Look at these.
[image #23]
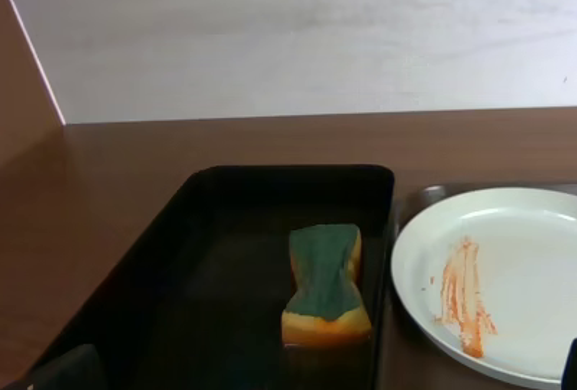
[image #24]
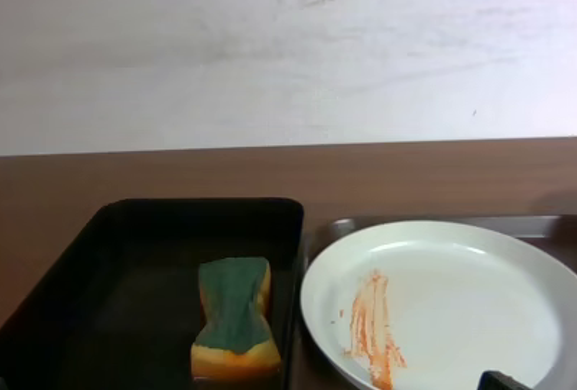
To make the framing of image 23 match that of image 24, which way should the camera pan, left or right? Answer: Right.
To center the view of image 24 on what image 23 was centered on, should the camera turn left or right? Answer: Left.
